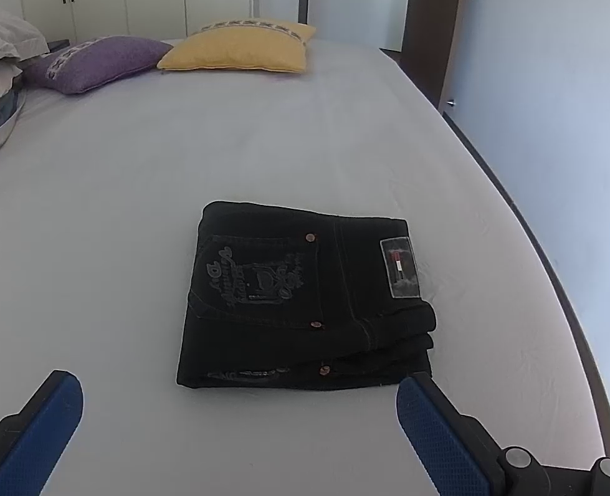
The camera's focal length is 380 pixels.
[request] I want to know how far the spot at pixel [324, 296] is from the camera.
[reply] Somewhere near 44 cm.
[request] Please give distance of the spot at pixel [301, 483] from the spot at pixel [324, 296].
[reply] That's roughly 21 cm.
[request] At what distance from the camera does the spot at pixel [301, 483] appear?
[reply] 30 cm or so.
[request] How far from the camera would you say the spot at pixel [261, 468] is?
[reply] 30 cm or so.
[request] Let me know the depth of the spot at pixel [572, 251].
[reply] I'd estimate 139 cm.
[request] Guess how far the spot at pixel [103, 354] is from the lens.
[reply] Looks like 37 cm.
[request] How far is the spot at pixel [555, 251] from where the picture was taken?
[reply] Approximately 151 cm.
